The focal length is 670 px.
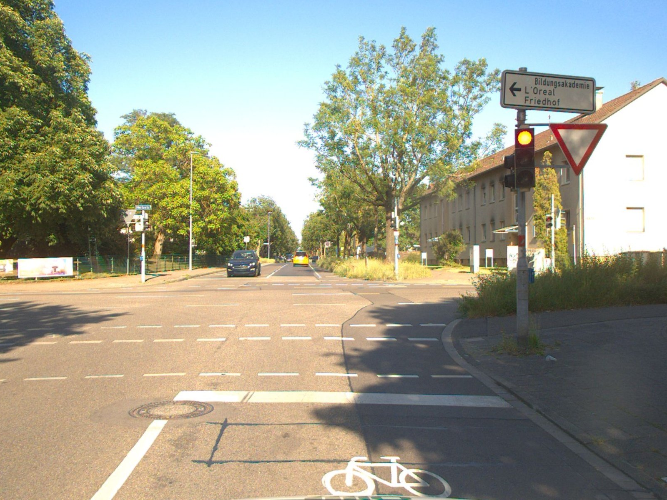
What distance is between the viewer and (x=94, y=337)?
38.3ft

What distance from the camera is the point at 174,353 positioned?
982 cm

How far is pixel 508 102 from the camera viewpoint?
9.64 metres

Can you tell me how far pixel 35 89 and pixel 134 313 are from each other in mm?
22705

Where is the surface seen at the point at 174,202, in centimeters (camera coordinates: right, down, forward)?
(-1193, -337, 5038)

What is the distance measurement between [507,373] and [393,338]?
3236mm

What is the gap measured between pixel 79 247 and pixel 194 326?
90.2ft

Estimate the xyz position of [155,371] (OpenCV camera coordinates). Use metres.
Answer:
(-2.21, 1.43, 8.33)

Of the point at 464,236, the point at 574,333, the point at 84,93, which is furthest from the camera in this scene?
the point at 464,236

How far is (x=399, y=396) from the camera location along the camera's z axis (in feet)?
23.0

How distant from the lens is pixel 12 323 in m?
14.5

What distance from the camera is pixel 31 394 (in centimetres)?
721

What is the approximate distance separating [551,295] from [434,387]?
7.80 meters

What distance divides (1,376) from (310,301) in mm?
11589

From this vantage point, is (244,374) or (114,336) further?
(114,336)

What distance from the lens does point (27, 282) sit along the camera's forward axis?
3038cm

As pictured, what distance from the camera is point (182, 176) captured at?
5958 cm

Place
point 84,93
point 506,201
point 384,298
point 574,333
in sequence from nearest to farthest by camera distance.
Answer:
point 574,333 < point 384,298 < point 84,93 < point 506,201

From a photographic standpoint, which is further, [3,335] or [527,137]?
[527,137]

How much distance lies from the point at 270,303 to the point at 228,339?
25.1 ft

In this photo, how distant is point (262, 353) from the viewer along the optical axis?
9.70 metres

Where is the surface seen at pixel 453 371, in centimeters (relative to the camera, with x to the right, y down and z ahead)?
(153, 147, 860)

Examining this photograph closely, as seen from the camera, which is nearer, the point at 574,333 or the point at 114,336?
the point at 574,333
